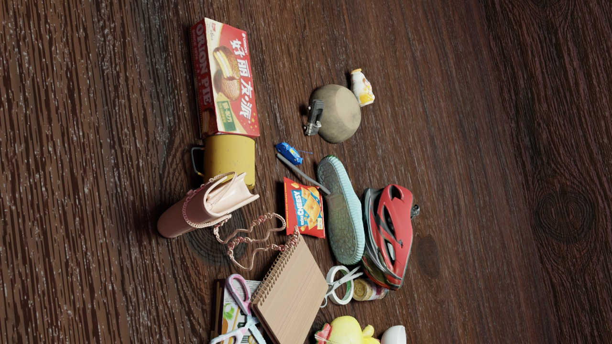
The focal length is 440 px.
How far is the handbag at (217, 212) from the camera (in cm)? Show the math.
Endpoints: (187, 193), (253, 265)
Real size ≈ 16.6 cm
Size in the image = √((253 - 187)² + (265 - 193)²) = 98 px
Distance = focal length × real size / size in the image = 440 × 16.6 / 98 = 74.5 cm
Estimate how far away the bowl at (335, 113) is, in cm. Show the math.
Endpoints: (335, 84), (335, 143)
Real size ≈ 16.0 cm
Size in the image = 143 - 84 = 59 px
Distance = focal length × real size / size in the image = 440 × 16.0 / 59 = 119.3 cm
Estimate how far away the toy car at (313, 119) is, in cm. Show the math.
Endpoints: (319, 99), (310, 135)
Real size ≈ 9.4 cm
Size in the image = √((319 - 310)² + (135 - 99)²) = 37 px
Distance = focal length × real size / size in the image = 440 × 9.4 / 37 = 111.8 cm
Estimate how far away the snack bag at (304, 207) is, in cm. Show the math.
Endpoints: (285, 177), (288, 234)
Real size ≈ 13.5 cm
Size in the image = √((288 - 285)² + (234 - 177)²) = 57 px
Distance = focal length × real size / size in the image = 440 × 13.5 / 57 = 104.2 cm
